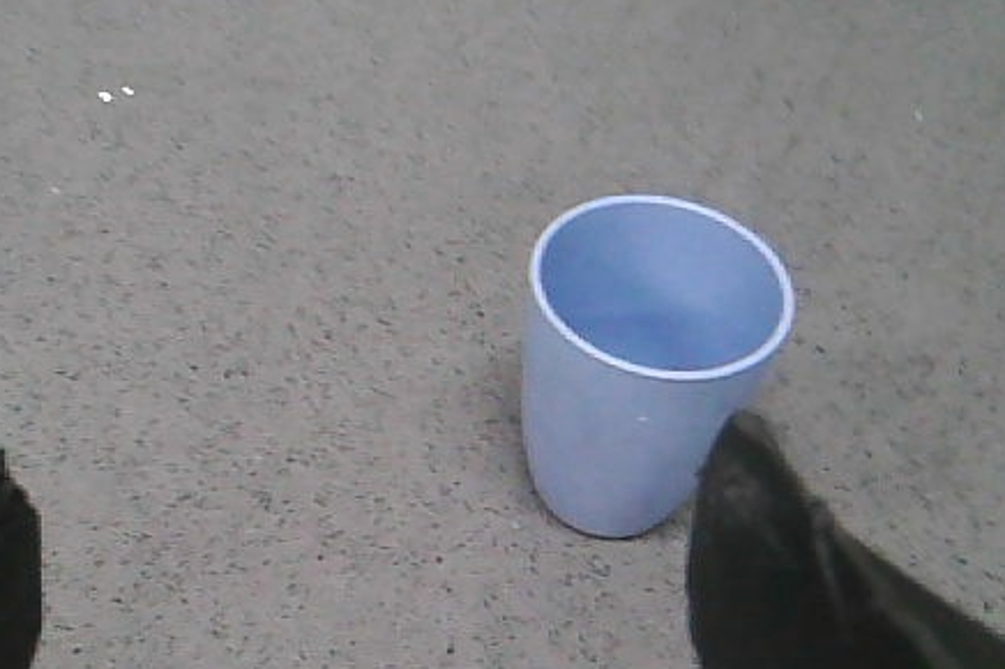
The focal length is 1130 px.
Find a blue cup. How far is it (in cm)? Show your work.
Location: (660, 314)
Edges: (545, 498), (707, 208)
Apparent size = √((707 − 545)² + (498 − 208)²) = 332 px
True size ≈ 11.4 cm
Distance = focal length × true size / apparent size = 1130 × 11.4 / 332 = 38.8 cm
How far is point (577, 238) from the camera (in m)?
0.37
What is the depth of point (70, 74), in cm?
59.1
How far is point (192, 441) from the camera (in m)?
0.43
